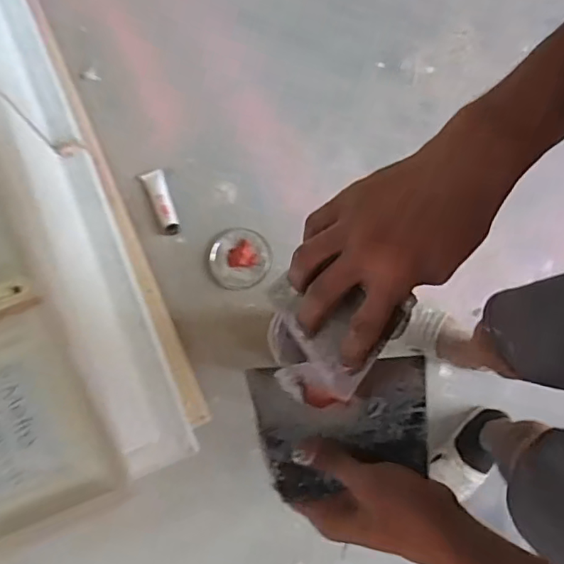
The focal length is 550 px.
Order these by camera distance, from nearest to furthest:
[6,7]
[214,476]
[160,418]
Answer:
1. [160,418]
2. [6,7]
3. [214,476]

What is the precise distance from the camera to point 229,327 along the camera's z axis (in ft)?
4.305

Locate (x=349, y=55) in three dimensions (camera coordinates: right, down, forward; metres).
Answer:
(0.177, -0.600, 1.457)

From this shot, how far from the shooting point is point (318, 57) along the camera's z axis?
1.454 meters

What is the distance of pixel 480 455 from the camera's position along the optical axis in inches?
47.51

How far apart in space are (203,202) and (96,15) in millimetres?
747

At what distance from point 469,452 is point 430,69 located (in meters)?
0.974

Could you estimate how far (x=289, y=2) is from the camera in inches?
57.36

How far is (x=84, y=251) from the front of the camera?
38.98 inches

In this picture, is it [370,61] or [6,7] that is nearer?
[6,7]

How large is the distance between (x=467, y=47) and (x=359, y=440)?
4.392ft

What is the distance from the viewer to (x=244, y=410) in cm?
131.7

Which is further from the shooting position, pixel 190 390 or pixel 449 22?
pixel 449 22

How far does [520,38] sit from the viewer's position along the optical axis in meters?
1.448

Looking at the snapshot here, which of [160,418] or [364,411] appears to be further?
[160,418]

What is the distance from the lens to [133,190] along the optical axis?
4.599 ft

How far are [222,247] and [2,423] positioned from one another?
89.7 cm

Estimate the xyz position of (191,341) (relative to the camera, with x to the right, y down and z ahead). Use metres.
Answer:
(-0.214, 0.140, 1.300)

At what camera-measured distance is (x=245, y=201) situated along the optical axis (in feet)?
4.512

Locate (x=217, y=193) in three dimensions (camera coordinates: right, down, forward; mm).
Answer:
(-163, -222, 1384)

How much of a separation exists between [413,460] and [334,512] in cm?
7.7

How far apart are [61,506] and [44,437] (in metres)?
0.063

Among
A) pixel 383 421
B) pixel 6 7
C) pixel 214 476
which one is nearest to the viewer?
pixel 383 421
